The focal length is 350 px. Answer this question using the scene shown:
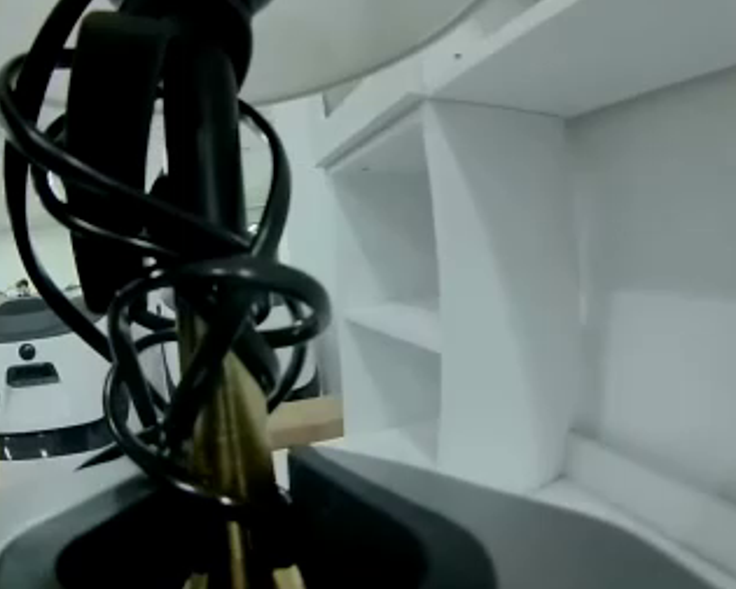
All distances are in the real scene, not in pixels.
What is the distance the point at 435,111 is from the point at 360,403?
49.3 centimetres

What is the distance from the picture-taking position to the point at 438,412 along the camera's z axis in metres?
0.723

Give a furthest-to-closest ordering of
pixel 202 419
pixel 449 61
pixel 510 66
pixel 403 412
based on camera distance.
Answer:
pixel 403 412
pixel 449 61
pixel 510 66
pixel 202 419

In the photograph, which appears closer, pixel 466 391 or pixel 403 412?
pixel 466 391

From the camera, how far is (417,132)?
1.327 feet

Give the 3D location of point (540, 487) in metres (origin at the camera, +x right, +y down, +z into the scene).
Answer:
(0.261, 0.268, 0.490)

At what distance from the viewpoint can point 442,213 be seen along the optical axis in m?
0.360

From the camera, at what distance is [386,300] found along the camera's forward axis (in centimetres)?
64.5

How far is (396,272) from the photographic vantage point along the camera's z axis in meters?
0.648

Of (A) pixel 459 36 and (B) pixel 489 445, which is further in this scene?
(B) pixel 489 445

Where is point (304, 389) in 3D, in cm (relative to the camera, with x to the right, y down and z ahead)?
(-21.3, 34.1, 124.5)

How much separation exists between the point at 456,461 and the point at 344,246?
0.362 m

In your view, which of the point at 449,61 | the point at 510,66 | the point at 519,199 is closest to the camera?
the point at 510,66

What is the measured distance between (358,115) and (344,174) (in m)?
0.156

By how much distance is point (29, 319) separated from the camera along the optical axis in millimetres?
710

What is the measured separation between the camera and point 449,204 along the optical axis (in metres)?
0.356

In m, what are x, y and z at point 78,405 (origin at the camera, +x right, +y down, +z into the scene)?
(-0.846, 0.364, 0.806)

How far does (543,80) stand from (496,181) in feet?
0.361

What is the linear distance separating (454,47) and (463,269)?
23.6 cm

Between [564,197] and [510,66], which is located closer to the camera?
[510,66]

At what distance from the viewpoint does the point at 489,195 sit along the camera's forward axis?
14.84 inches

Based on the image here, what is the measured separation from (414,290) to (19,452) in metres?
1.215

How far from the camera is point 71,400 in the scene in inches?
31.11
